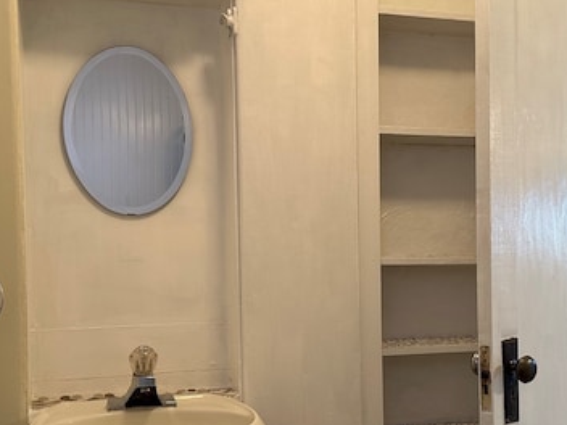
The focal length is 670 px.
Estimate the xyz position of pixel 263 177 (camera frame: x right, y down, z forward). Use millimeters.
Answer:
(-49, -82, 1668)

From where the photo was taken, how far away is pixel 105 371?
1709 mm

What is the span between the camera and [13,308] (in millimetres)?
1500

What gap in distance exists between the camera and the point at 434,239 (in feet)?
6.52

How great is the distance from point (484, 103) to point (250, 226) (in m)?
0.62

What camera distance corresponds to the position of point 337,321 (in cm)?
168

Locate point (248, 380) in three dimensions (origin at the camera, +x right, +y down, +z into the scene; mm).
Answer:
(-85, 411, 1610)

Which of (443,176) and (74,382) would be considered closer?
(74,382)

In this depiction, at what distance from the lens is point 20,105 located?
61.8 inches

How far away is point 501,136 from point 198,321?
0.91 meters

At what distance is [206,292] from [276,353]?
0.29 meters

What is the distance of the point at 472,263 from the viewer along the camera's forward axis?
1.91m

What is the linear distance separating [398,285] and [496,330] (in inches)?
26.7

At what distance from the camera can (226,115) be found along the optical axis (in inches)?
72.4

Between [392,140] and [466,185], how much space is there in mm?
288

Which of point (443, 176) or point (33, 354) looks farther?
point (443, 176)

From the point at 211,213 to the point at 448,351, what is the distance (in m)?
0.74

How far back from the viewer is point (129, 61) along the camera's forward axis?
1.81 metres

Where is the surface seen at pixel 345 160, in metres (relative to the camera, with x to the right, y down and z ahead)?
(0.16, -0.13, 1.73)

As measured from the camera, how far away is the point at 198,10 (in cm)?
186

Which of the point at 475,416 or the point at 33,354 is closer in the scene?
the point at 33,354
